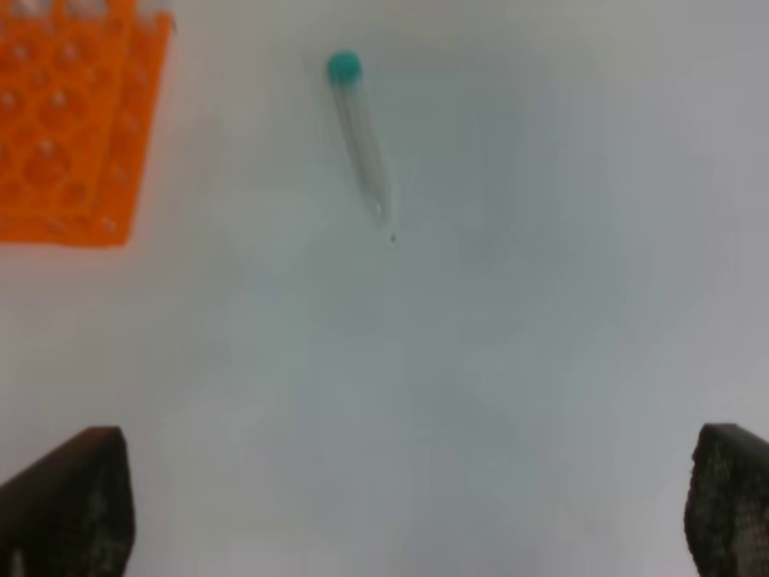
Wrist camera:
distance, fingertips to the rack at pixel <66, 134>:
36.2 cm
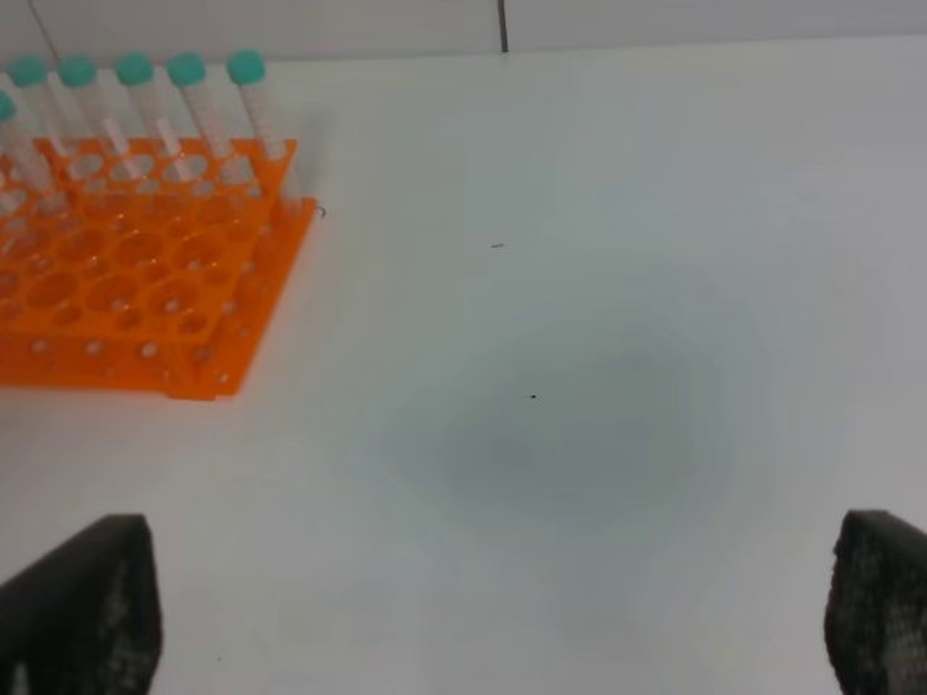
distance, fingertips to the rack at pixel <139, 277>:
41.4 cm
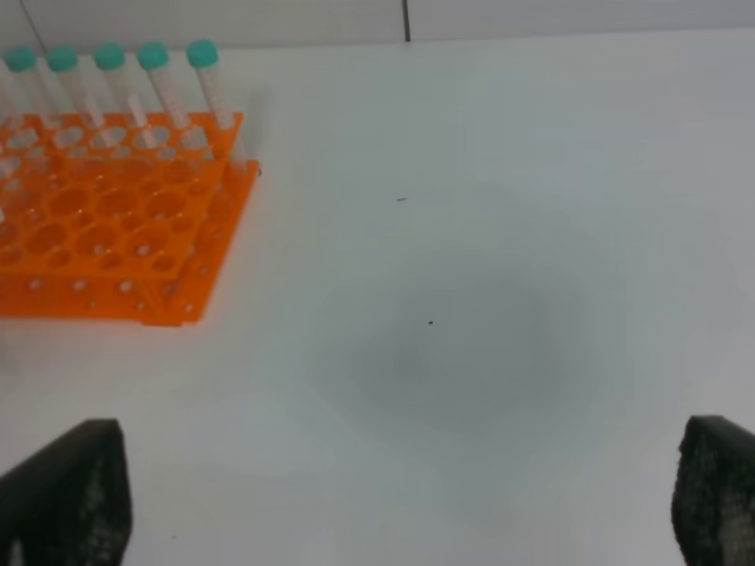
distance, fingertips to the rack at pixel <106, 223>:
41.7 cm
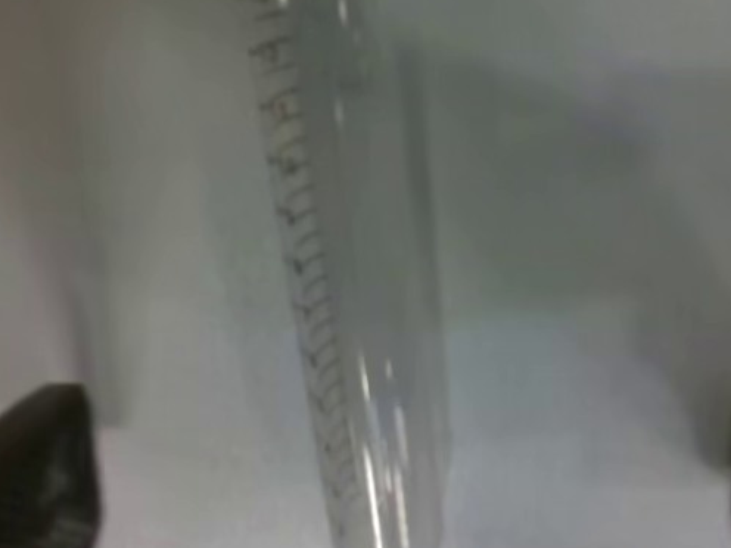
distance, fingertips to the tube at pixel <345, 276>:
2.5 cm
